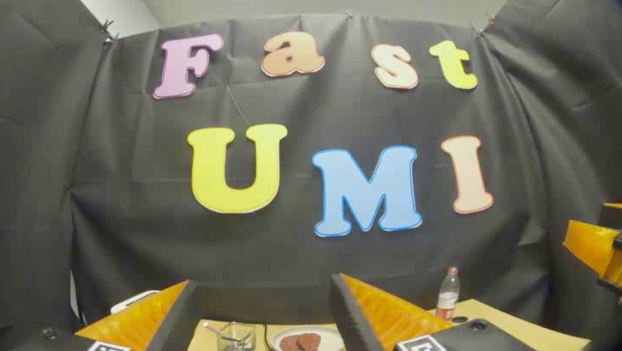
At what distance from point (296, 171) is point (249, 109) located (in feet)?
1.040

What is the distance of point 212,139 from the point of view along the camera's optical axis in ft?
3.023

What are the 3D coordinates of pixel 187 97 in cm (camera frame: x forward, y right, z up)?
(96.4, -48.2, 35.3)

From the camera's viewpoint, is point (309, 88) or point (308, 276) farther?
point (309, 88)

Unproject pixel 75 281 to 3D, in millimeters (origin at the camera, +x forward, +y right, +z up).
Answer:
(728, -917, -528)

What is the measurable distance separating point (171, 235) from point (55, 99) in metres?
0.787

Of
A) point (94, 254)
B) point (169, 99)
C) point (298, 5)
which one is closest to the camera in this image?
point (94, 254)

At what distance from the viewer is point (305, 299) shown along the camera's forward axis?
0.811 meters

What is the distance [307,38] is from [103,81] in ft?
3.205

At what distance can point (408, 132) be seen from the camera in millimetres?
967

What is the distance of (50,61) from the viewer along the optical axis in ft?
2.041

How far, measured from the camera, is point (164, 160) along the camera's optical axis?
0.890 metres

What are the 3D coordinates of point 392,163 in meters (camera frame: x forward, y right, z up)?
(0.933, 0.289, 0.044)

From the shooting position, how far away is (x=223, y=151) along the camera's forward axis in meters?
0.914

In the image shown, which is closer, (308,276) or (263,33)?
(308,276)

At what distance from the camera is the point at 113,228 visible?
80.5 cm

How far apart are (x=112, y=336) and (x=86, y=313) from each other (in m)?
1.204

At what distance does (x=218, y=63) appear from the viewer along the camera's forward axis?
1.013 meters

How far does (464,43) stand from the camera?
1109 millimetres

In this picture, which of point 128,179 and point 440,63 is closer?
point 128,179

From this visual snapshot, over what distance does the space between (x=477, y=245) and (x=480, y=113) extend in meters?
0.598

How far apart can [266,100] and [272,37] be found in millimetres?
382

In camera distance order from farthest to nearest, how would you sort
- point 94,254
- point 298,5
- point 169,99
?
1. point 298,5
2. point 169,99
3. point 94,254
